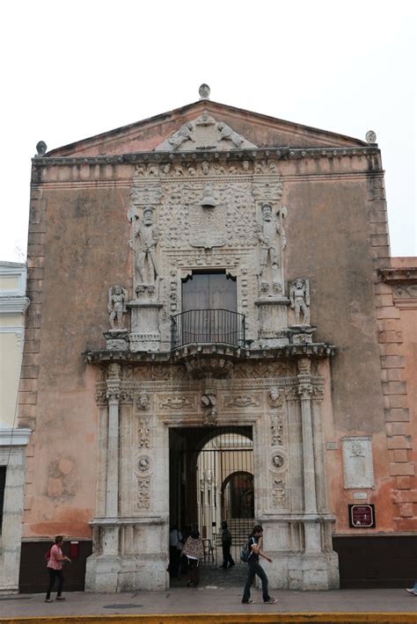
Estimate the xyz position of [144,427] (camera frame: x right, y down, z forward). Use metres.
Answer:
(-1.50, 2.72, 16.56)

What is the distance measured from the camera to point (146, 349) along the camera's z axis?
55.3ft

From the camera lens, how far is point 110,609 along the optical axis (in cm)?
1305

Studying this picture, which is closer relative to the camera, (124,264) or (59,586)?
(59,586)

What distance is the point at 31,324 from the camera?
17250mm

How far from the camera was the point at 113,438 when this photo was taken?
1620cm

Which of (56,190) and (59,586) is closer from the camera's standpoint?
(59,586)

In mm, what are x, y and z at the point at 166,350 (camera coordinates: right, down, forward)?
(-1002, 918, 16906)

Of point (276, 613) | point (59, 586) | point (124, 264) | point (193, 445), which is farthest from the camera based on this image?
point (193, 445)

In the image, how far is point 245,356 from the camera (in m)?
16.3

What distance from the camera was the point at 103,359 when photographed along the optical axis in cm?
1639

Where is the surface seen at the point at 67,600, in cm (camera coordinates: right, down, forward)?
(-287, 588, 1434)

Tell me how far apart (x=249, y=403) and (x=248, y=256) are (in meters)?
3.67

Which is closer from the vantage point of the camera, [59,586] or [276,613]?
[276,613]

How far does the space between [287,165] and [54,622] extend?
11834 millimetres

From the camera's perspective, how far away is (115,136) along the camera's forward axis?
60.5 feet

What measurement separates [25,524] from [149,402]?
3907mm

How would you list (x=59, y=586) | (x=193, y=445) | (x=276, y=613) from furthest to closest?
1. (x=193, y=445)
2. (x=59, y=586)
3. (x=276, y=613)

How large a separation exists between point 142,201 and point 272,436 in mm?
6720

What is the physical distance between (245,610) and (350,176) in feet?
34.9

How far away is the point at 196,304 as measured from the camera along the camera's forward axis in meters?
17.5

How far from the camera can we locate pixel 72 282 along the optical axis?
57.6 feet

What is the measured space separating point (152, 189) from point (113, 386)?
5.20 metres
